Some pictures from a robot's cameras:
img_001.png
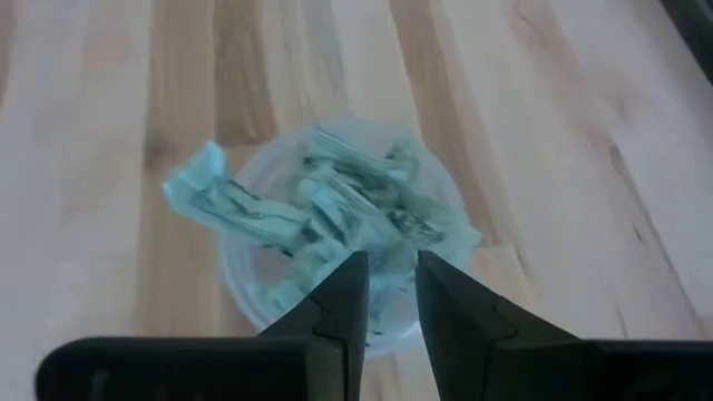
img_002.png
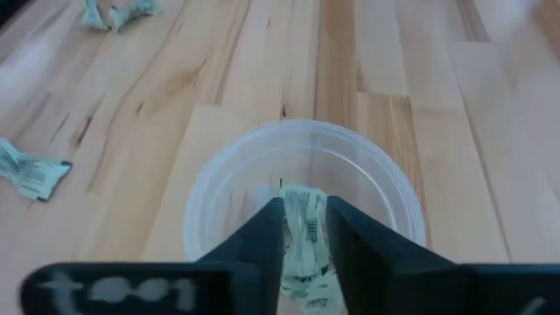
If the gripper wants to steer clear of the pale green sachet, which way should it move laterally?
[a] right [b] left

[a]

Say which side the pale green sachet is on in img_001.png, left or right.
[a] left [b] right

[a]

